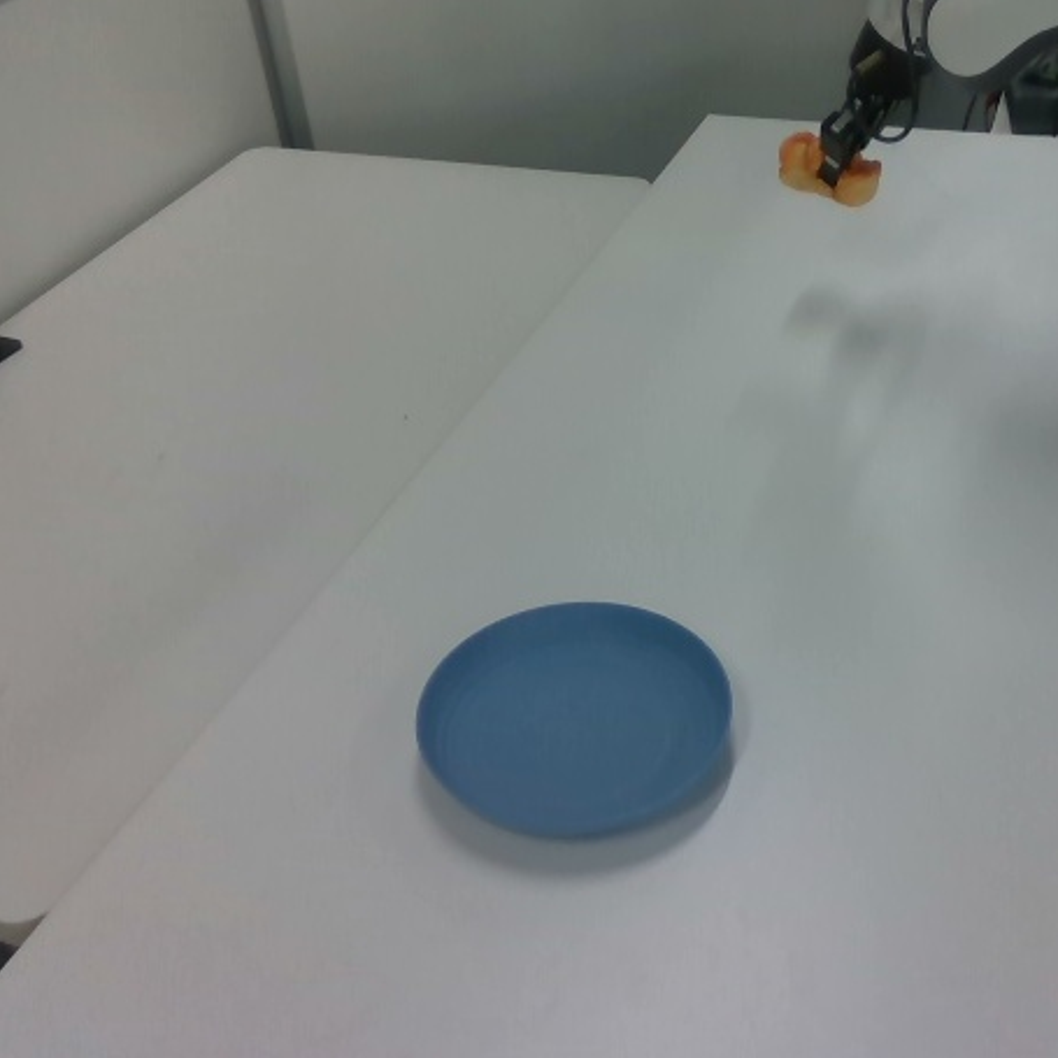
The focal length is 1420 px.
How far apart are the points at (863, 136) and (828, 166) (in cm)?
5.6
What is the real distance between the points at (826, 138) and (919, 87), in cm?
9.7
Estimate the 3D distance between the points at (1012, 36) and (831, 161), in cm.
32.5
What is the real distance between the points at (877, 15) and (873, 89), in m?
0.070
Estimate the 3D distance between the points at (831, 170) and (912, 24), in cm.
19.7
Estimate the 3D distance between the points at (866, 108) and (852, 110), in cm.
1.3
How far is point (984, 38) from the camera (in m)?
1.085
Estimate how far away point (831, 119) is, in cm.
130.8
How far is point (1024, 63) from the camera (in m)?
1.090
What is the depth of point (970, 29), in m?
1.087
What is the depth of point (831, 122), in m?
1.308
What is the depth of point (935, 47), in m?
1.116
